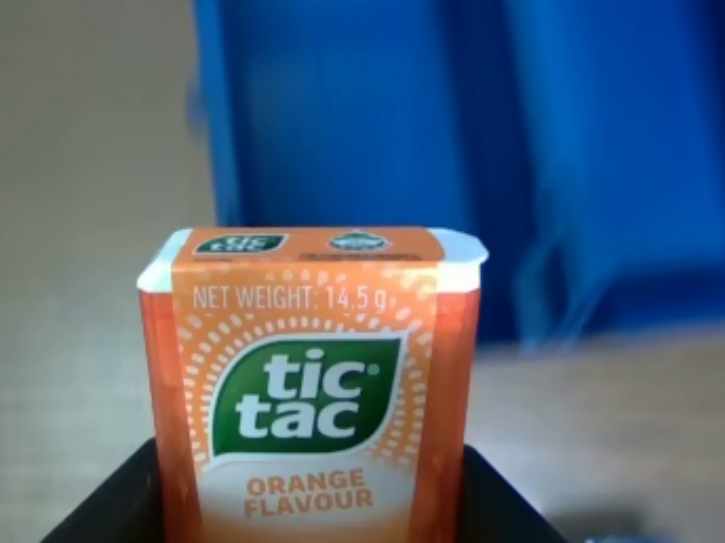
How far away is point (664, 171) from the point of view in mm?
273

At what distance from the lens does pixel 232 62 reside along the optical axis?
0.261m

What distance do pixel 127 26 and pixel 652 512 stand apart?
27.7 centimetres

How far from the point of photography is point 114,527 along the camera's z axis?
73 millimetres

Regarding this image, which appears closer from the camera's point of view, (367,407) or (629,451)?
(367,407)

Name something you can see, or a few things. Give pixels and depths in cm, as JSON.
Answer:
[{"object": "orange mint box", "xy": [317, 411], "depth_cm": 7.4}, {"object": "tray", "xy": [589, 64], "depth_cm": 27.4}]

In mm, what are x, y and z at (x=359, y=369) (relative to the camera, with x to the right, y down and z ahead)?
(-1, 10, 72)

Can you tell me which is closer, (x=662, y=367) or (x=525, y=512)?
(x=525, y=512)

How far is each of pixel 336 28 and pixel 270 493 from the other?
0.741 feet

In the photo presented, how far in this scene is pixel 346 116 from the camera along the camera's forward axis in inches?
10.49

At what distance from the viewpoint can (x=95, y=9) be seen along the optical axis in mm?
266

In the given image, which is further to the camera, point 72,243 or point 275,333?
point 72,243

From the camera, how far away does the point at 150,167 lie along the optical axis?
263mm

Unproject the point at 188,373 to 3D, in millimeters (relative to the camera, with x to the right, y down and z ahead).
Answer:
(-18, 11, 71)

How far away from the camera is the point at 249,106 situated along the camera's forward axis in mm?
262

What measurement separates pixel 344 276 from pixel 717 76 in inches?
10.10

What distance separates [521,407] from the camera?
0.267 metres

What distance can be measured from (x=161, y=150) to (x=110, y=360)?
0.278 feet
